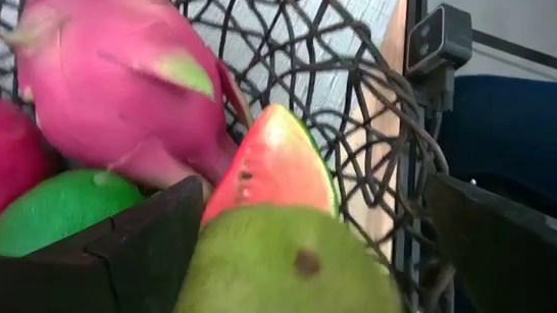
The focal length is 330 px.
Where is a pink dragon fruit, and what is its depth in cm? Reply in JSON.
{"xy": [118, 67], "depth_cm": 13.0}
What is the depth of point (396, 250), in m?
0.24
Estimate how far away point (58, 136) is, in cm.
13.9
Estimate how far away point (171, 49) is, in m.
0.14
